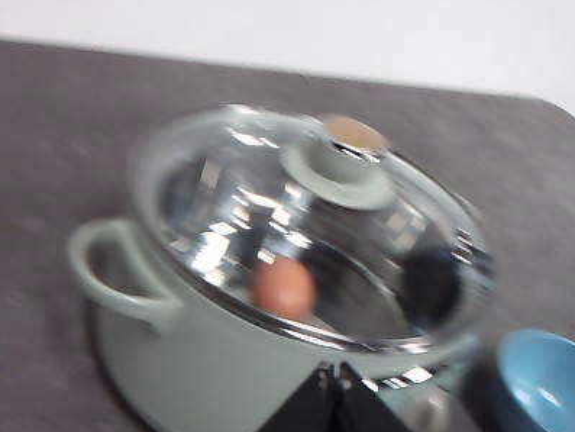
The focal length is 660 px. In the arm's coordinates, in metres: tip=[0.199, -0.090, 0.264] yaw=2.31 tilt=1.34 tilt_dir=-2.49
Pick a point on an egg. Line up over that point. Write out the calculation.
Egg: at (283, 286)
Going straight down, the gripper lands: below the image
Gap right in the image ≈ 0.021 m
Gap up in the image ≈ 0.246 m
Image right, in the arm's axes = (cos(yaw), sin(yaw)) = (cos(2.31), sin(2.31)) = (-0.674, 0.739)
Image up, in the arm's axes = (-sin(yaw), cos(yaw)) = (-0.739, -0.674)
Move = gap right × image right + gap up × image up = 0.021 × (-0.674, 0.739) + 0.246 × (-0.739, -0.674) = (-0.196, -0.150) m
Goal = tip + move = (0.199, -0.090) + (-0.196, -0.150) = (0.003, -0.240) m
Length of the move = √((-0.196)² + (-0.150)²) = 0.247 m
Already lined up (within 0.02 m)? 0.247 ≥ 0.02, so no
